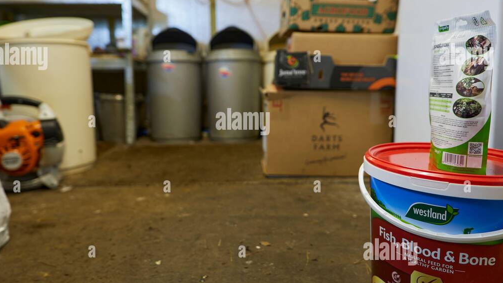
Question: depth of the cardboard box located at (x=323, y=130)
Answer: 159.8 cm.

Question: dist the westland fish blood & bone tub located at (x=451, y=239) to the black bin lid located at (x=173, y=40)?
Answer: 220.2 cm.

Question: Work out how far the white plastic dustbin lid located at (x=44, y=29) is from the camera's viewpoint.
Answer: 172.2 cm.

Question: closer to camera: the green and white packaging or the black bin lid located at (x=173, y=40)?
Answer: The green and white packaging.

Question: Estimate the distance from the camera to the westland fish blood & bone tub.
Answer: 68.9 cm.

Question: how far is the cardboard box located at (x=323, y=130) from the green and white packaging located at (x=461, y=92) in real life
Answer: 88.1 cm.

Question: Estimate the true distance between the point at (x=478, y=192) and the white plastic dustbin lid located at (x=44, y=29).
Answer: 161.3 cm.

Question: What depth would a depth sensor at the camera report for the point at (x=395, y=265)?
Answer: 76.7 cm.

